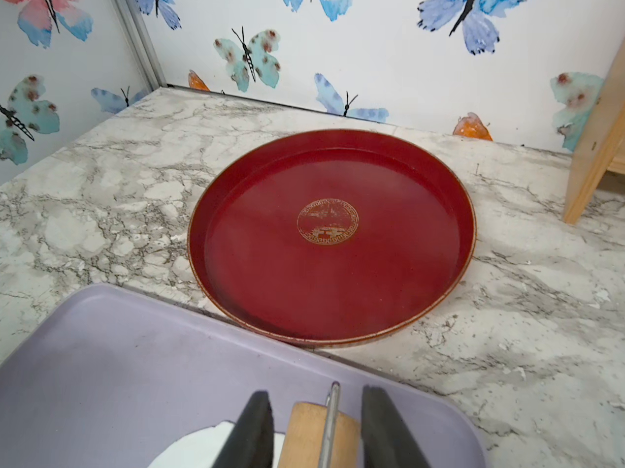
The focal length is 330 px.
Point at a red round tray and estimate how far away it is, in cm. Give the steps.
Position in the image: (331, 226)
Opposite edges: (189, 253), (474, 221)
Span in the image = sqrt((474 - 189)^2 + (253 - 221)^2) = 287 px
Physical span: about 29.3 cm
Depth = focal length * physical span / span in the image = 330 * 29.3 / 287 = 33.7 cm
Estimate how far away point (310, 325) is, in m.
0.291
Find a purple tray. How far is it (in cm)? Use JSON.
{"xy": [128, 371], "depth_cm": 28.0}
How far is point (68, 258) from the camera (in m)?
0.382
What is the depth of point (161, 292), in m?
0.338
